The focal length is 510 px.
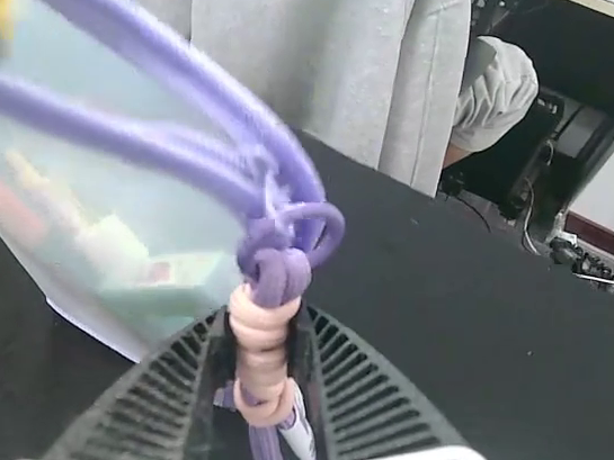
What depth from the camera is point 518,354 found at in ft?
1.028

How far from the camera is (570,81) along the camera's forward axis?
1.358 m

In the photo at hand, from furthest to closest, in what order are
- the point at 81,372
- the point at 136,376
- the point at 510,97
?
the point at 510,97
the point at 81,372
the point at 136,376

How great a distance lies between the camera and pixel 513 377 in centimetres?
30.2

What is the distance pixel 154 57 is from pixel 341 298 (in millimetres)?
224

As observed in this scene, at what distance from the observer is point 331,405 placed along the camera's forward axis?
0.094 meters

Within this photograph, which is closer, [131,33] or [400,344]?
[131,33]

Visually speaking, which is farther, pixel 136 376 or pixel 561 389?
pixel 561 389

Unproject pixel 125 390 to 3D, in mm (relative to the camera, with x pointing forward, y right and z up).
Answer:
(94, -34, -30)

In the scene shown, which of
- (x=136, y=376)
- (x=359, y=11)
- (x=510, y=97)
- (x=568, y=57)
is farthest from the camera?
(x=568, y=57)

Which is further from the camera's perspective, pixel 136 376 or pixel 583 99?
pixel 583 99

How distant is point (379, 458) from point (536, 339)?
27.7 cm

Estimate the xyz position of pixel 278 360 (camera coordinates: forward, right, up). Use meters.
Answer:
(0.122, -0.007, -0.031)

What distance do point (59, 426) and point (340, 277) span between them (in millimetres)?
175

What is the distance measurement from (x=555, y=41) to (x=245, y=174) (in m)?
1.440

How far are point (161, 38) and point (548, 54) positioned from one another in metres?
1.451

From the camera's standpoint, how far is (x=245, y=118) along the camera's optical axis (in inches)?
4.43

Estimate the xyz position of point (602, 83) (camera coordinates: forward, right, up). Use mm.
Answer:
(1323, 750, 373)

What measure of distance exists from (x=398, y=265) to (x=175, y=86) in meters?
0.250

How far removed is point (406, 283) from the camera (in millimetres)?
333

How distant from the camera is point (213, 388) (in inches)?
4.22

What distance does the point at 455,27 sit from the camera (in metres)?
0.544

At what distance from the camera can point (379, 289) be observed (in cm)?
32.6
